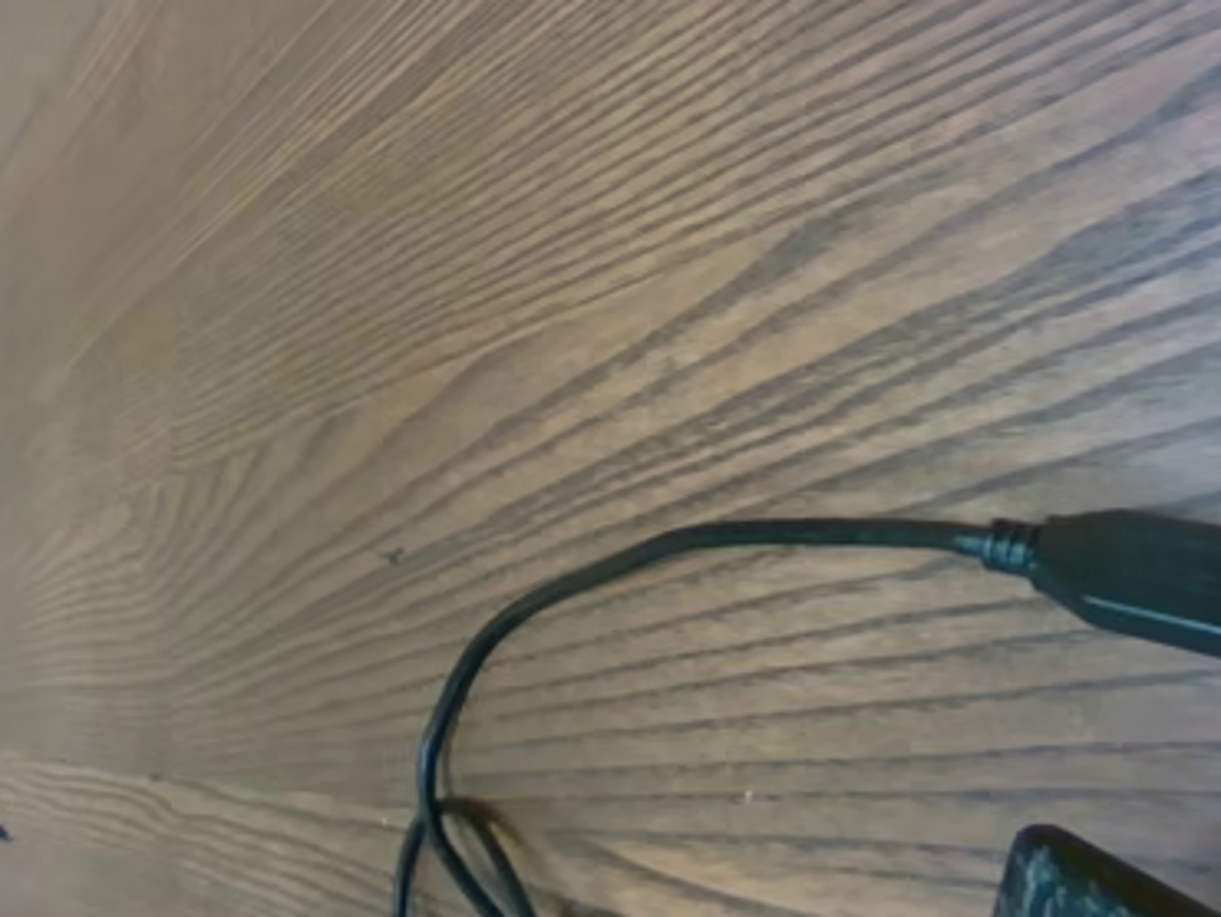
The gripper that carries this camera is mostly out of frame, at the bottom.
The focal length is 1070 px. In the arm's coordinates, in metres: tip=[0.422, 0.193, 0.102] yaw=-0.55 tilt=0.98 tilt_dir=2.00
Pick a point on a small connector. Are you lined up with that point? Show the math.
Small connector: at (1209, 588)
Going straight down, the gripper lands at: (1039, 734)
Gap right in the picture ≈ 0.025 m
Gap up in the picture ≈ 0.024 m
Picture right, in the arm's axes = (cos(yaw), sin(yaw)) = (cos(-0.55), sin(-0.55)) = (0.853, -0.523)
Picture up, in the arm's axes = (-sin(yaw), cos(yaw)) = (0.523, 0.853)
Move = gap right * picture right + gap up * picture up = 0.025 * (0.853, -0.523) + 0.024 * (0.523, 0.853) = (0.034, 0.007) m
New position = tip + move = (0.422, 0.193) + (0.034, 0.007) = (0.456, 0.200) m
Distance to move = sqrt(0.034^2 + 0.007^2) = 0.035 m
Lined up (within 0.02 m)? 0.035 >= 0.02, so no
